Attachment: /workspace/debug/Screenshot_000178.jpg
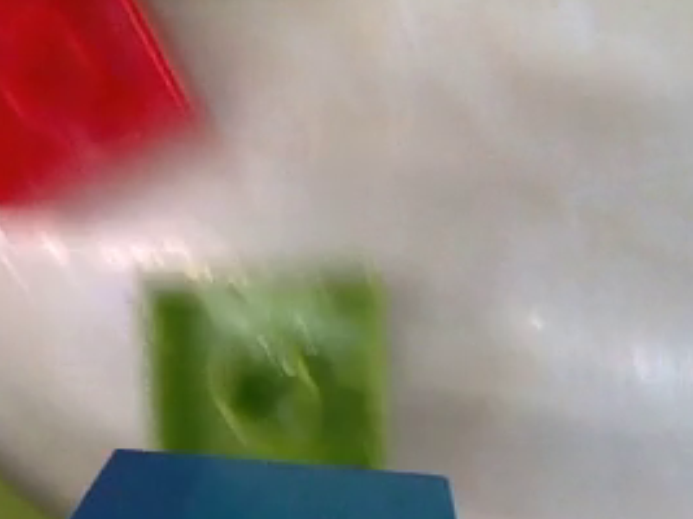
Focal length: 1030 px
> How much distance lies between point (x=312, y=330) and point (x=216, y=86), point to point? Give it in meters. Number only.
0.046
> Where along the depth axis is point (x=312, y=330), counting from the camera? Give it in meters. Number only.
0.134
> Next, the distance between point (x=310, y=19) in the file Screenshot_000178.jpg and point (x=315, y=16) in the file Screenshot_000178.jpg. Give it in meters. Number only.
0.001
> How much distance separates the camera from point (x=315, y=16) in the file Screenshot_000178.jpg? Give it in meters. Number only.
0.157
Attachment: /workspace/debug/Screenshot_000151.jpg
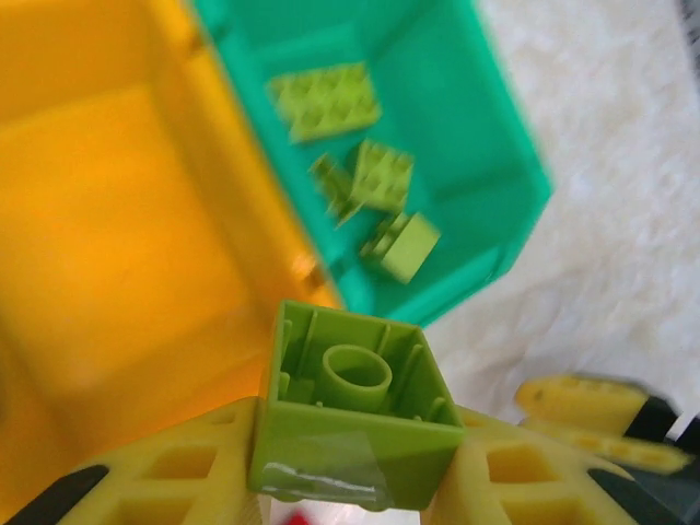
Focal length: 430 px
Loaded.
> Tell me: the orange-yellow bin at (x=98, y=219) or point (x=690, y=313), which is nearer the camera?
orange-yellow bin at (x=98, y=219)
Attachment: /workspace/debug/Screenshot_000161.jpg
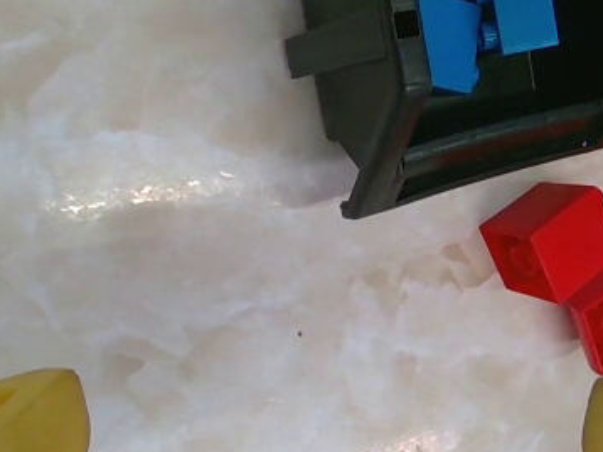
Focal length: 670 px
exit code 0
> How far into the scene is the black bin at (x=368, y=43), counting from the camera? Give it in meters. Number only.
0.175
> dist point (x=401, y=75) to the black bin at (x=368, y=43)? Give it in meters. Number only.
0.016
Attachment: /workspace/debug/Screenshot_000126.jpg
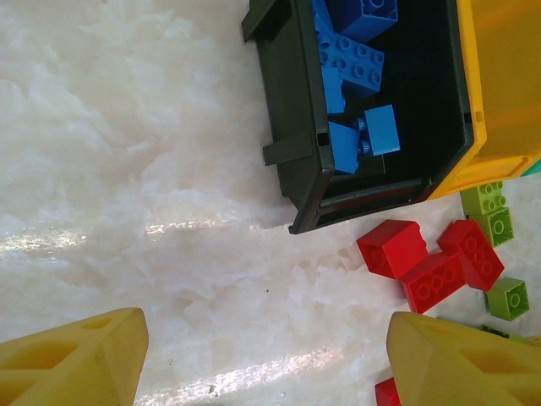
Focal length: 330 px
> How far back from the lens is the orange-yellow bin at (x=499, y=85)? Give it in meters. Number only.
0.302
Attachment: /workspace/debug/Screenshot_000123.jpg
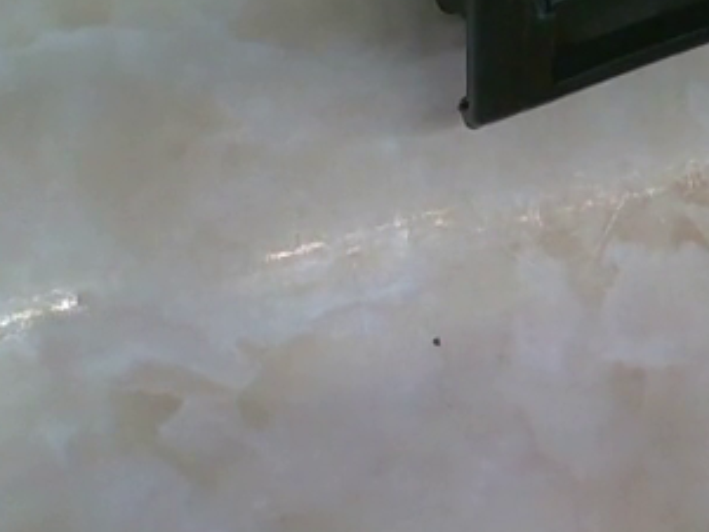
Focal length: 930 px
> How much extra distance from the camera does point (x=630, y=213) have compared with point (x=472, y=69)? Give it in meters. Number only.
0.048
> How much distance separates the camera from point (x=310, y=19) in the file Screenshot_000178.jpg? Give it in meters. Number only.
0.157
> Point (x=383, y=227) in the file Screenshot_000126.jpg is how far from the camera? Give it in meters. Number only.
0.281
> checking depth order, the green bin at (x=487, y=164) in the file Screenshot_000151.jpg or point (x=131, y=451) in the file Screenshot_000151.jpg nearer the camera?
point (x=131, y=451) in the file Screenshot_000151.jpg
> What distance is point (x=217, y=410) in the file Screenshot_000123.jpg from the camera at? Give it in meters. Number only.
0.200
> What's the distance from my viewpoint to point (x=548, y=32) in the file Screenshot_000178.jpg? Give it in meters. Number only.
0.155
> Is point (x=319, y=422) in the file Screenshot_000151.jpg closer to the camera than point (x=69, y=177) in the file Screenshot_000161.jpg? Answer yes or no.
yes
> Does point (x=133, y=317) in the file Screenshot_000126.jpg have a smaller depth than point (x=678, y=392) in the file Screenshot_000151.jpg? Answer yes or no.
yes
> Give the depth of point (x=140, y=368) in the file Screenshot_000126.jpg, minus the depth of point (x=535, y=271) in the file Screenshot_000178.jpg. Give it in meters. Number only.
-0.063
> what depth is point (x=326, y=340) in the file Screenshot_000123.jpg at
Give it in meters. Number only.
0.203
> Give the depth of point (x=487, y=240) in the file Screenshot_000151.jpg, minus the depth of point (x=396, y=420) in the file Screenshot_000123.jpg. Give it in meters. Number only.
0.031
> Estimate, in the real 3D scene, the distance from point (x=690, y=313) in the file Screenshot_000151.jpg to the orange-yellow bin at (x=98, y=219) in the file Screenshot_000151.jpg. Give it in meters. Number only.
0.446
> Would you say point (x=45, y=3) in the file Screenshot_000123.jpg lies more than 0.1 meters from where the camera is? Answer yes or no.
yes
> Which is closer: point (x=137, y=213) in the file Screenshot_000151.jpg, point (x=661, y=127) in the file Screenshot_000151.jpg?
point (x=137, y=213) in the file Screenshot_000151.jpg
